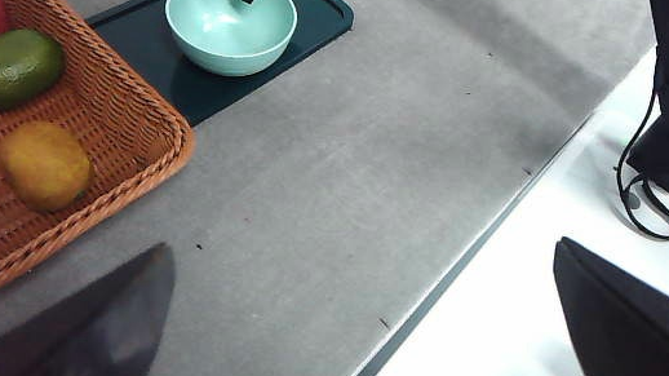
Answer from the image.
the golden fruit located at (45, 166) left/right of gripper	Left
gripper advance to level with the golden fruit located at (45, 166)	28.3 cm
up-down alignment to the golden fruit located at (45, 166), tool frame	Down 11.3 cm
